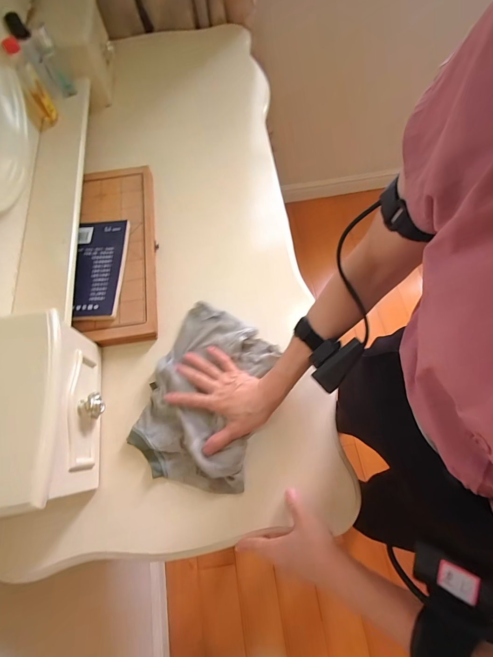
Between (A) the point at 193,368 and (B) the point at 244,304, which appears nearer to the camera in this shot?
(A) the point at 193,368

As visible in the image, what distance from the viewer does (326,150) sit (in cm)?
142.3

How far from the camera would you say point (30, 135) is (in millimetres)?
582

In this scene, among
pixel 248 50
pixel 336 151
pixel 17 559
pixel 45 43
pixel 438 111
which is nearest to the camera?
pixel 438 111

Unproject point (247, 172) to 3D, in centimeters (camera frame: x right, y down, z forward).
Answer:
(0.2, -58.2, 116.2)

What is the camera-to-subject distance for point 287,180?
60.22 inches

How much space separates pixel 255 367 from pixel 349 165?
4.811 feet

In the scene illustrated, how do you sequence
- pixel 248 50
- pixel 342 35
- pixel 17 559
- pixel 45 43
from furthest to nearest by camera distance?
pixel 342 35 → pixel 248 50 → pixel 45 43 → pixel 17 559

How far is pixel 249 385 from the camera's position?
428 millimetres

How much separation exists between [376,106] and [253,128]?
63.8 cm

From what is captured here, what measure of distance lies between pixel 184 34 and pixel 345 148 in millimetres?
865

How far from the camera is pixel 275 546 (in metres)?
0.335

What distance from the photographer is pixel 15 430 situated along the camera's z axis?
350mm

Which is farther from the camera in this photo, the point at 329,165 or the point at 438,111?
the point at 329,165

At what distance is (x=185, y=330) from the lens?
1.634 ft

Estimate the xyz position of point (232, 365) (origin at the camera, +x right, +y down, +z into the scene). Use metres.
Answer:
(-0.021, 0.056, 0.469)

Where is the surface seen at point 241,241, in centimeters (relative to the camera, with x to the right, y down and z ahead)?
(-2.4, -38.3, 137.2)

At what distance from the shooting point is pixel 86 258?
0.524m

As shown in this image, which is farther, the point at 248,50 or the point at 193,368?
the point at 248,50

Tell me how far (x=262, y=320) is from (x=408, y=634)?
1.359 m

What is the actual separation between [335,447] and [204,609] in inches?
55.80

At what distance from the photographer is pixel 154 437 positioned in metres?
0.428

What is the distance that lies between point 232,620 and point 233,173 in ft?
6.163
